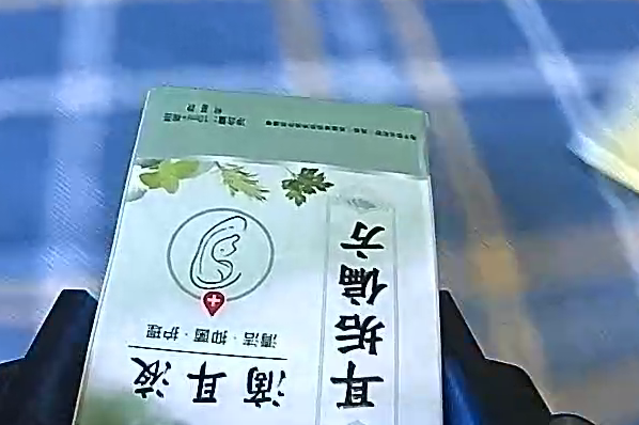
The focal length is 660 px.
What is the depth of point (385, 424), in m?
0.089
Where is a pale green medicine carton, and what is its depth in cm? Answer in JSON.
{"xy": [261, 389], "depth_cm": 9.2}
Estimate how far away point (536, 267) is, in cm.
15.6
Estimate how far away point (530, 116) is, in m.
0.189
